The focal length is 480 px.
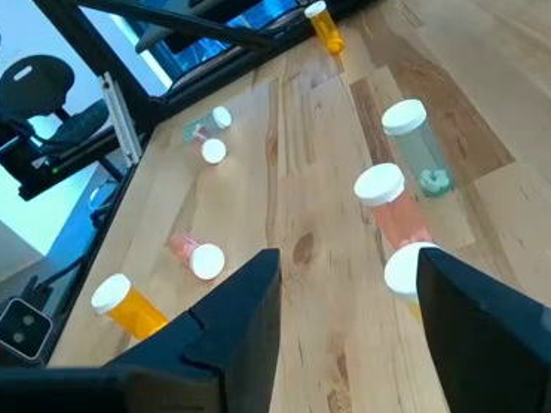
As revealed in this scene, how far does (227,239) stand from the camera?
40.7 centimetres

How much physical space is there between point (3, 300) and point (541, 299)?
0.40m

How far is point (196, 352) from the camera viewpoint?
6.3cm

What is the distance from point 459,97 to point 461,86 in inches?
0.65

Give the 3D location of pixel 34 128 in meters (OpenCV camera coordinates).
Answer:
(-0.405, -0.133, 0.838)

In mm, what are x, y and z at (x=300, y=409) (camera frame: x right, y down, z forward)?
(14, 104, 250)

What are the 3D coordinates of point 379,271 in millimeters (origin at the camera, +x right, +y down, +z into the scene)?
(63, 39, 287)

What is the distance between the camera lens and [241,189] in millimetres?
460

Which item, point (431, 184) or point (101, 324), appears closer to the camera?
point (431, 184)

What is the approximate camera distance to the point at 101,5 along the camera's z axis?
26.28 inches

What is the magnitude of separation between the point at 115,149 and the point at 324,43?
1.323 ft

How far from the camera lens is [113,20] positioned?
75.0 cm

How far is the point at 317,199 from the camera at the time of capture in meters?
0.38

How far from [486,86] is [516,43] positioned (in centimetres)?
5.9

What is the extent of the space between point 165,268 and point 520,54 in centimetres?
34.6

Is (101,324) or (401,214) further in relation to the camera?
(101,324)

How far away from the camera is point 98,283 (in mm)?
481

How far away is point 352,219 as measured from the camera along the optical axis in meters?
0.34

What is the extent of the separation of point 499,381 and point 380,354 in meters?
0.18

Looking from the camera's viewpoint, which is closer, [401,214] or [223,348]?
[223,348]

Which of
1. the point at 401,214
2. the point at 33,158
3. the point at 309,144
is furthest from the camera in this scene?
the point at 33,158

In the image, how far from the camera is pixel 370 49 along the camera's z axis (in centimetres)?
53.2

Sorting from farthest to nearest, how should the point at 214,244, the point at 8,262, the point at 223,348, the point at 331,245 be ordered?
the point at 8,262 → the point at 214,244 → the point at 331,245 → the point at 223,348
